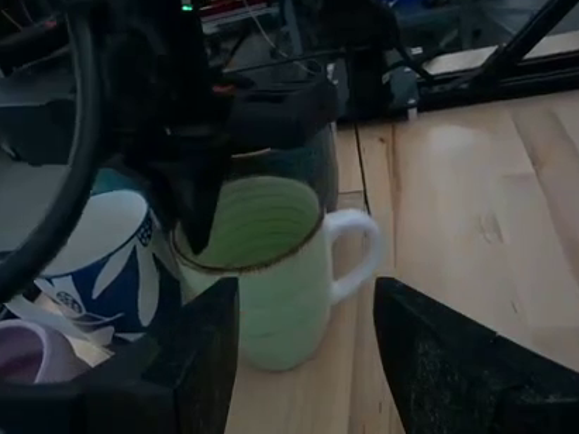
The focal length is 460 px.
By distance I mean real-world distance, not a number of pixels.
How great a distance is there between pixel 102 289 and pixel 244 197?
0.100 meters

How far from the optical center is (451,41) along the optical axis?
287.2cm

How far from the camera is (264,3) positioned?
3035 mm

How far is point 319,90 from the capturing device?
211 millimetres

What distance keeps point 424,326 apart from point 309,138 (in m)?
0.136

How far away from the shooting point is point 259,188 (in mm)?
279

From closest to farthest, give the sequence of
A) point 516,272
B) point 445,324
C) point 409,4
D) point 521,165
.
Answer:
point 445,324 → point 516,272 → point 521,165 → point 409,4

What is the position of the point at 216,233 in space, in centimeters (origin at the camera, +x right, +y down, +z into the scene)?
(-4.5, 1.0, 28.0)

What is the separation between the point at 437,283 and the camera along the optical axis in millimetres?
377

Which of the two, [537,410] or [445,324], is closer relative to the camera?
[537,410]

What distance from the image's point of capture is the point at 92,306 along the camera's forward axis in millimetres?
266

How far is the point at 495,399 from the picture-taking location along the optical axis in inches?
2.39

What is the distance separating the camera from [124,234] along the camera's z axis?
10.65 inches

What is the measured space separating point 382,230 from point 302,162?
16.2 cm

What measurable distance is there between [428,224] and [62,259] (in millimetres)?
318

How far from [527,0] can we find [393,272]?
10.828 ft

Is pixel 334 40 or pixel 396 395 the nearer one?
pixel 396 395

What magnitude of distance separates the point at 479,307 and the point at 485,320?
13mm

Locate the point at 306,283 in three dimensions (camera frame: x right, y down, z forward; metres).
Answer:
(0.009, 0.036, 0.247)

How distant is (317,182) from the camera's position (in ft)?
1.089

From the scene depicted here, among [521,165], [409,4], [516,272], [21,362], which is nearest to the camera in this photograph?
[21,362]

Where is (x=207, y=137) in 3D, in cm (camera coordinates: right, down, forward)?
(-4.0, -3.9, 22.2)

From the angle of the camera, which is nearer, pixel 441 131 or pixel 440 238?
pixel 440 238
